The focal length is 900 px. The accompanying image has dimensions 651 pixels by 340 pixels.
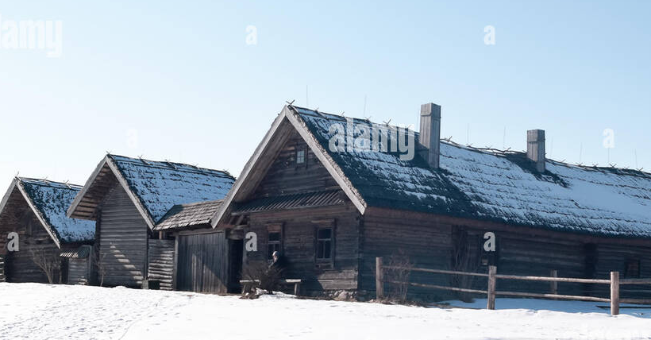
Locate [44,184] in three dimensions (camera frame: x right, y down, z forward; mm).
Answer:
(-12125, 638, 39424)

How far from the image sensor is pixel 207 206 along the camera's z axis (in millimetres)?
29306

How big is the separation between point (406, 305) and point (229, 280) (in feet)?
26.8

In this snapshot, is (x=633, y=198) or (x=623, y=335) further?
(x=633, y=198)

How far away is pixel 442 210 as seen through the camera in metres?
23.5

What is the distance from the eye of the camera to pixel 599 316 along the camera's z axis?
1846 centimetres

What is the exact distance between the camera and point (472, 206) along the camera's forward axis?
2464cm

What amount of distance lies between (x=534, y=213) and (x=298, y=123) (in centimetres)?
754

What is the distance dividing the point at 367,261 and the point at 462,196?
3578 millimetres

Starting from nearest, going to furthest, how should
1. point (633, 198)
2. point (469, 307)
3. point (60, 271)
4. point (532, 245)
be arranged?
point (469, 307) → point (532, 245) → point (633, 198) → point (60, 271)

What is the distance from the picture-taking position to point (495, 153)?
30541mm

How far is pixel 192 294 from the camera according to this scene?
26569mm

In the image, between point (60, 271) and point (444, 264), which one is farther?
point (60, 271)

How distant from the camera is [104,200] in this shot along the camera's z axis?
3495cm

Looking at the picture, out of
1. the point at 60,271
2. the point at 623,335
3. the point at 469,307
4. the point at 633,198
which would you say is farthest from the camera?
the point at 60,271

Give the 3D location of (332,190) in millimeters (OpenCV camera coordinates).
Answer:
(188, 552, 24410)

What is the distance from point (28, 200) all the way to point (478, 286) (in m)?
21.3

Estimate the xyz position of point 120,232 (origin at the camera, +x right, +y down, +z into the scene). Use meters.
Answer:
(-7.66, 2.33, 33.92)

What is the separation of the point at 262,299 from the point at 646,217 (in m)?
14.7

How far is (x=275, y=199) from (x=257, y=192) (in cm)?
138

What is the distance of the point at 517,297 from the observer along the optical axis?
24.8m

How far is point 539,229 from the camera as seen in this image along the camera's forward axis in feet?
83.9

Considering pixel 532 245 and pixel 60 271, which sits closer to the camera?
pixel 532 245
